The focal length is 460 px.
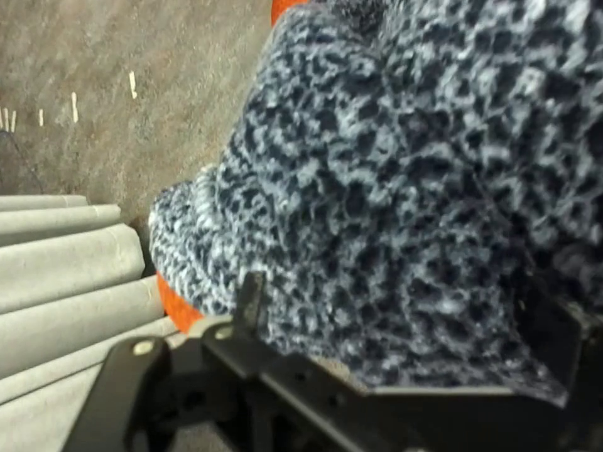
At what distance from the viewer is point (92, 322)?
138.7 centimetres

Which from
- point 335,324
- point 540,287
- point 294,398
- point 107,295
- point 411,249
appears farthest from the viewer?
point 107,295

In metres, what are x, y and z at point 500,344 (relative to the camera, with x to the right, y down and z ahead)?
(0.070, 0.042, 0.163)

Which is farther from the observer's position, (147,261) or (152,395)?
(147,261)

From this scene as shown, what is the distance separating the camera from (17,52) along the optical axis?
2.424 meters

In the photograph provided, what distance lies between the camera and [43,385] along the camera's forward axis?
1.156 m

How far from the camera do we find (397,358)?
0.595 feet

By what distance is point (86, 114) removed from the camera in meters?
2.091

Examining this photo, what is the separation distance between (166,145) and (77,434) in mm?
1836

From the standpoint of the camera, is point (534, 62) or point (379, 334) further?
point (379, 334)

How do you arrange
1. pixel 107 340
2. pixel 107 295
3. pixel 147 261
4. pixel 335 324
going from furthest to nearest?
pixel 147 261 > pixel 107 295 > pixel 107 340 > pixel 335 324

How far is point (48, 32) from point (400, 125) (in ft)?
8.521

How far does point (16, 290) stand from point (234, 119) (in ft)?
2.814

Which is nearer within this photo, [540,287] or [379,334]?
[540,287]

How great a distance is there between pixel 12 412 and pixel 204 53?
1.256 meters

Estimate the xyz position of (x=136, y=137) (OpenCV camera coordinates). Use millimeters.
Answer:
(-683, -369, 1907)

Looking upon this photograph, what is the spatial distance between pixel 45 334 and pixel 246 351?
4.479 feet

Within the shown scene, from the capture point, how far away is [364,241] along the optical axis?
172 millimetres

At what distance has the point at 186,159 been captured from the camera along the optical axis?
1759mm

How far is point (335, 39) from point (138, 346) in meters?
0.157

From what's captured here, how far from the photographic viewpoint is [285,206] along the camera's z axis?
18.6 centimetres

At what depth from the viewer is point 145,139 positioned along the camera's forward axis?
1878 millimetres

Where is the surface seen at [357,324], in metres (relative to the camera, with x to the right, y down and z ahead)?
(0.022, 0.039, 0.181)
